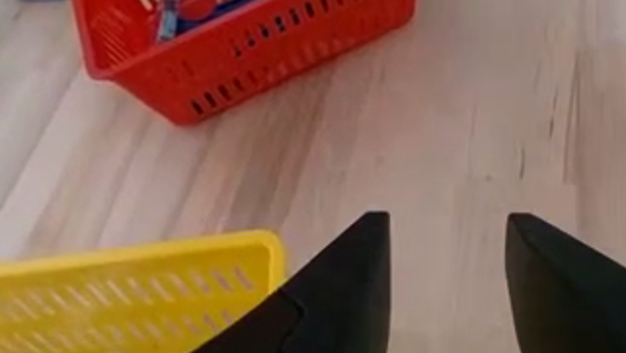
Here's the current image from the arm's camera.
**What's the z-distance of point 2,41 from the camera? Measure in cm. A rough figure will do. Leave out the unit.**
38

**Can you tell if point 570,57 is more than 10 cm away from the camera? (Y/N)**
Y

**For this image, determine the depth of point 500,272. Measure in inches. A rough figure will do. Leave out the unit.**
9

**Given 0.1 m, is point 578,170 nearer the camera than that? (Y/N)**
N

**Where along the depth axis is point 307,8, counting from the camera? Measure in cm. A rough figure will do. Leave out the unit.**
27

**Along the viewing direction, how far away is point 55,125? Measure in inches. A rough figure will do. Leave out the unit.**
13

